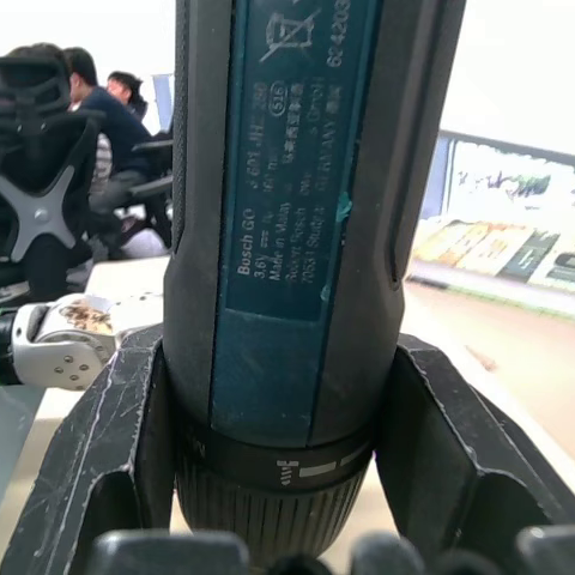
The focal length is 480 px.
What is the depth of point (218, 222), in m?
0.061
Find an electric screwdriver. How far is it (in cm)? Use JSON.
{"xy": [306, 120], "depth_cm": 5.7}
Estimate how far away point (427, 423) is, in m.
0.066
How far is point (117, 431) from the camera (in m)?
0.060
